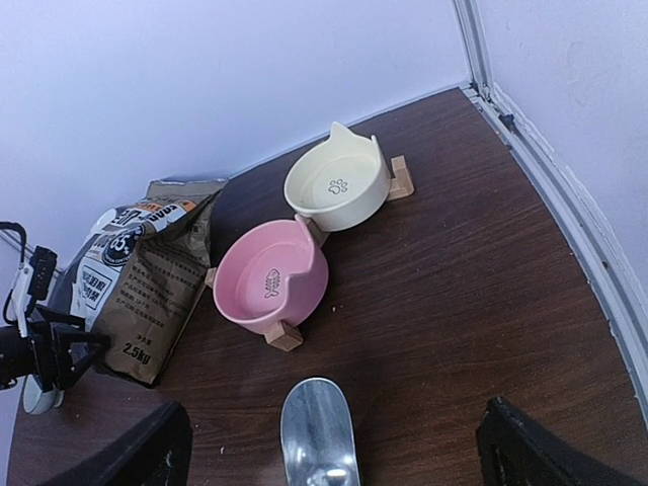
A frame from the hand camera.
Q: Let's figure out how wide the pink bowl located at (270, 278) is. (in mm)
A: The pink bowl located at (270, 278) is approximately 127 mm in width.
